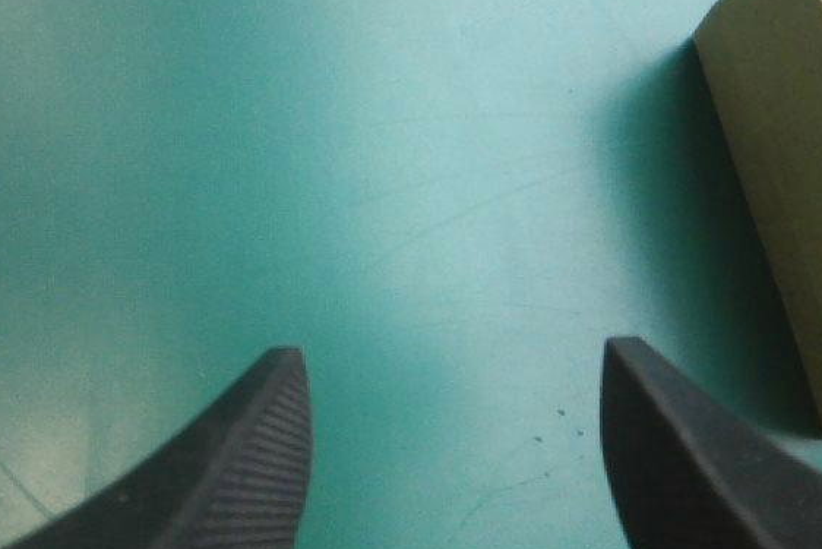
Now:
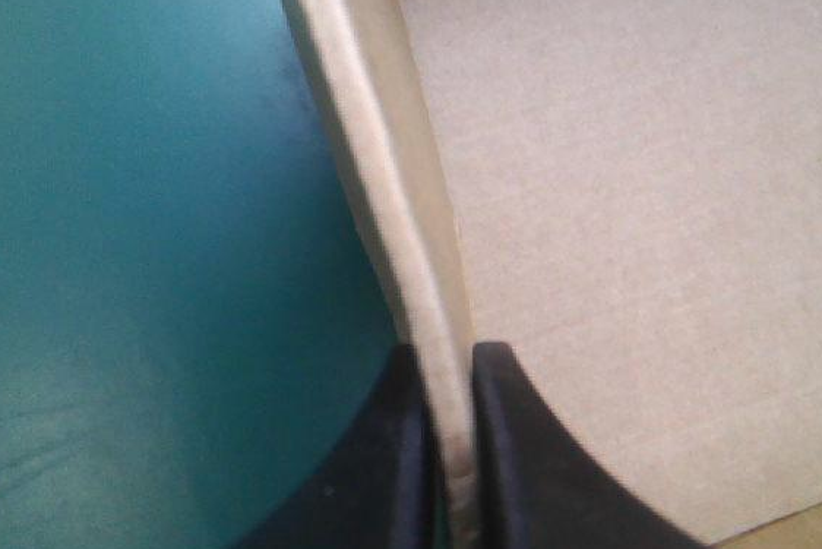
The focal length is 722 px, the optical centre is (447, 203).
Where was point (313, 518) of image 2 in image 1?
on the gripper
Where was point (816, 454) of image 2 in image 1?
out of view
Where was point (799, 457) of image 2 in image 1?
out of view
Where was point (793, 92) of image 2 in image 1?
out of view
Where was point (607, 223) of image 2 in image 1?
out of view
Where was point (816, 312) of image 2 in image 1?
out of view
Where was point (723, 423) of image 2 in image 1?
out of view
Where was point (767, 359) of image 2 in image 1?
out of view
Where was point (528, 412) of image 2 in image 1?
on the gripper
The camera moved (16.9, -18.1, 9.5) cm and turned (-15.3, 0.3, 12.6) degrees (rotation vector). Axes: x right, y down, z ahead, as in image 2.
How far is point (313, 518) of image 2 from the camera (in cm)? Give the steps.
Match in image 1: it moves with the camera, so can't triangulate
Depth by eye ≈ 7.0 cm
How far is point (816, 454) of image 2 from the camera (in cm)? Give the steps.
Match in image 1: out of view, so can't triangulate
Depth by eye ≈ 21.4 cm
